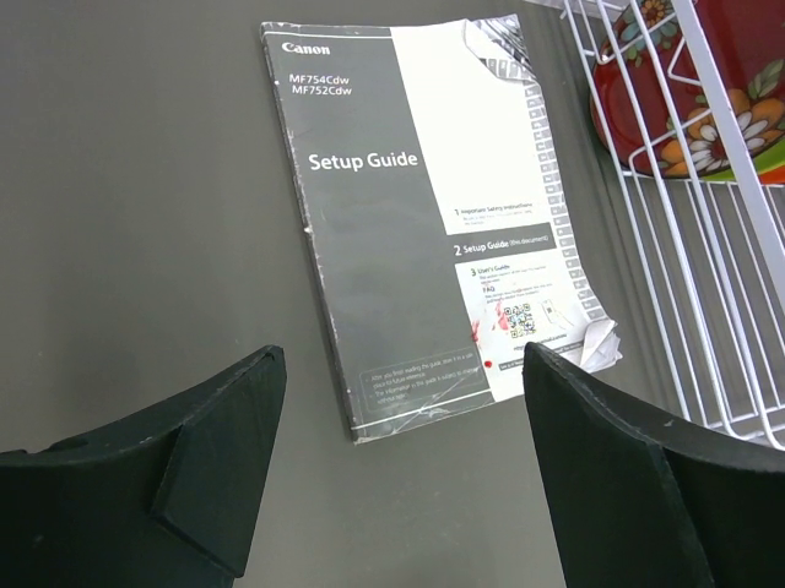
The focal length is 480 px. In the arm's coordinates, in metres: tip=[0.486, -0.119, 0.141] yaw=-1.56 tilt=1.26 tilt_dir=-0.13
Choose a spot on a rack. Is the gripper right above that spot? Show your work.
Rack: at (702, 278)
Spot straight below the gripper: (317, 404)
Error right in the image ≈ 0.314 m
Error up in the image ≈ 0.118 m
Image right, in the arm's axes = (cos(yaw), sin(yaw)) = (cos(-1.56), sin(-1.56)) = (0.011, -1.000)
Image up, in the arm's axes = (-sin(yaw), cos(yaw)) = (1.000, 0.011)
Move = error right · image right + error up · image up = 0.314 · (0.011, -1.000) + 0.118 · (1.000, 0.011) = (0.121, -0.313) m
Target = tip + move = (0.486, -0.119) + (0.121, -0.313) = (0.607, -0.432) m
Length of the move = √(0.121² + (-0.313)²) = 0.336 m
Lined up (within 0.02 m)? 0.336 ≥ 0.02, so no
